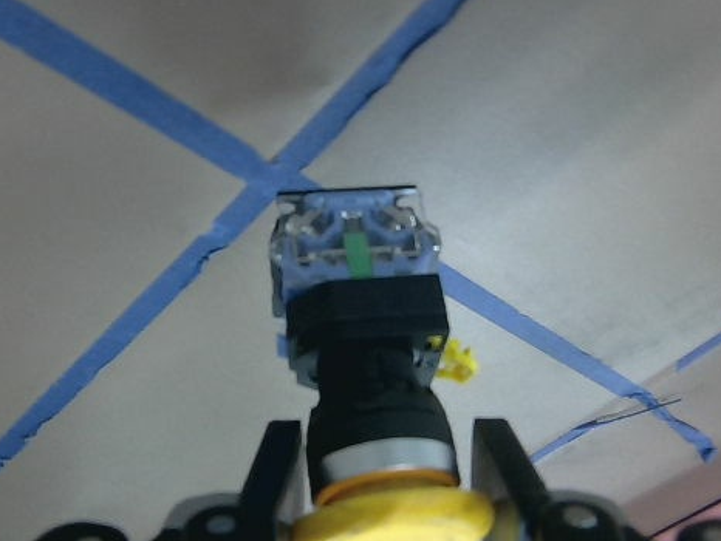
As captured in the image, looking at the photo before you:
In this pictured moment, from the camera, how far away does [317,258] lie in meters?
0.153

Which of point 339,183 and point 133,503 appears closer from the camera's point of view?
point 339,183

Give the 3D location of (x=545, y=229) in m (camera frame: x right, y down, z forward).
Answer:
(0.065, -0.014, 0.258)

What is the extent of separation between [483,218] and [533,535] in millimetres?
144

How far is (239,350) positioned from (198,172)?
0.309 ft

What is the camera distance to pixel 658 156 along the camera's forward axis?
0.791 feet

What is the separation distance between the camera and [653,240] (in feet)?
0.922

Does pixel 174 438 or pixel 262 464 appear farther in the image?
pixel 174 438

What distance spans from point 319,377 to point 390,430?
0.022 m

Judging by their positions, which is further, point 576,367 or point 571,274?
point 576,367

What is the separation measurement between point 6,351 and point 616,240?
0.723 feet

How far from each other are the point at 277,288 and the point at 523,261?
5.33 inches

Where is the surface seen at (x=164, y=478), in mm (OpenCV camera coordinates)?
(-94, 100, 344)

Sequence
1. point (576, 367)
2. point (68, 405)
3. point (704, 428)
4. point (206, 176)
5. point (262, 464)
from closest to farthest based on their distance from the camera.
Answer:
point (262, 464) < point (206, 176) < point (68, 405) < point (576, 367) < point (704, 428)

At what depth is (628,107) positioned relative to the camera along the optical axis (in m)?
0.219

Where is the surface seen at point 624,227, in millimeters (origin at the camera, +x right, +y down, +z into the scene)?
(97, -16, 269)

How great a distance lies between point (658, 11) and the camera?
0.193 meters

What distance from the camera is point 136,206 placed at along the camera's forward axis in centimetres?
20.0

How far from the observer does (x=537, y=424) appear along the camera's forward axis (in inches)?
15.77

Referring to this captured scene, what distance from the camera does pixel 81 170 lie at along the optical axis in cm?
18.6

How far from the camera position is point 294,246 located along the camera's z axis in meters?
0.155

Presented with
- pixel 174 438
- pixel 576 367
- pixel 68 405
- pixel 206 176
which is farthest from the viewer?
pixel 576 367
